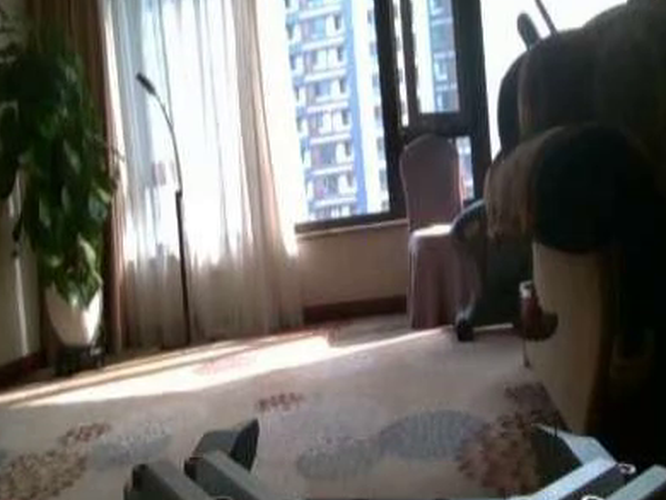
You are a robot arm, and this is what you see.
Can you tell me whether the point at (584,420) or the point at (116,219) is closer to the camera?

The point at (584,420).

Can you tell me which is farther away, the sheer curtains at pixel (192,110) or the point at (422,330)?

The sheer curtains at pixel (192,110).

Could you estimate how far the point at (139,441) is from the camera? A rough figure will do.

Approximately 2.1 metres.

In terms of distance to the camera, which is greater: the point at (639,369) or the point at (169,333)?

The point at (169,333).

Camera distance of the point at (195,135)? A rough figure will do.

Approximately 4.0 metres.

